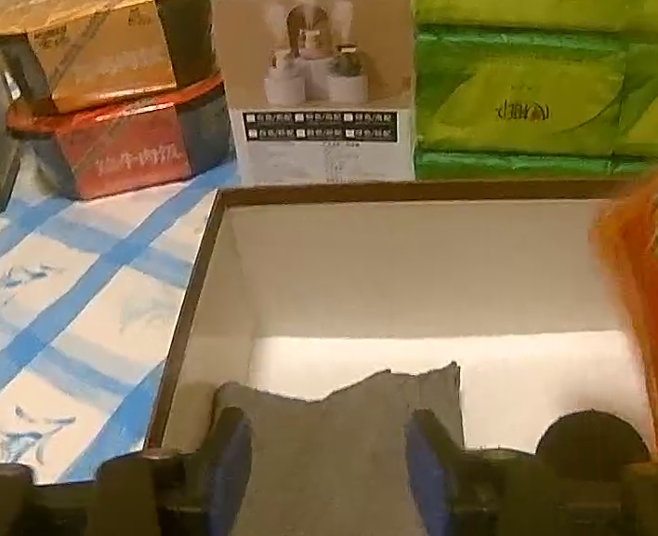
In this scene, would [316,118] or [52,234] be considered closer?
[316,118]

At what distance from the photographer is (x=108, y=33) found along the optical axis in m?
0.480

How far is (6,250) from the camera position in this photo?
53.2cm

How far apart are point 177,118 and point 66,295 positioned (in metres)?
0.167

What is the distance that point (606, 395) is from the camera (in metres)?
0.382

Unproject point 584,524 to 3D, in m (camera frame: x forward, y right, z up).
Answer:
(0.087, 0.035, -0.036)

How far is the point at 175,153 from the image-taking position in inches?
22.16

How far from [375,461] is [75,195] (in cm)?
37.9

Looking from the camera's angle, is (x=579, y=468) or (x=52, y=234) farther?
(x=52, y=234)

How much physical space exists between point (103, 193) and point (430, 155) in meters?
0.292

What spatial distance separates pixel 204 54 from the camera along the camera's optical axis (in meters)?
0.526

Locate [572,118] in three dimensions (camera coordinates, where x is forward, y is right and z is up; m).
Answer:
(0.410, 0.152, 0.093)

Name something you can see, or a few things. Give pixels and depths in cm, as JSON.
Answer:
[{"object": "grey cloth", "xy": [341, 483], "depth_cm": 31.5}, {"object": "white carton", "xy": [318, 55], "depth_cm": 44.5}]

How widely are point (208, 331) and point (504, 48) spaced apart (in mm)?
236

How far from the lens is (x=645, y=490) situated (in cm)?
8.6

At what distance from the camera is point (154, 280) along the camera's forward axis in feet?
1.613

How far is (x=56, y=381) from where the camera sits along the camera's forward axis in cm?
42.4
